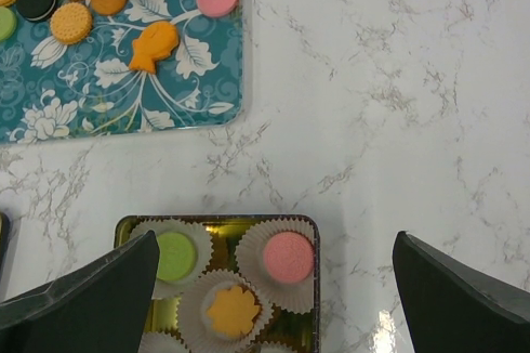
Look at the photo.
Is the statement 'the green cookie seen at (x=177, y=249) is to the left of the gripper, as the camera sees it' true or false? true
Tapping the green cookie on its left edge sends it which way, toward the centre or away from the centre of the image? toward the centre
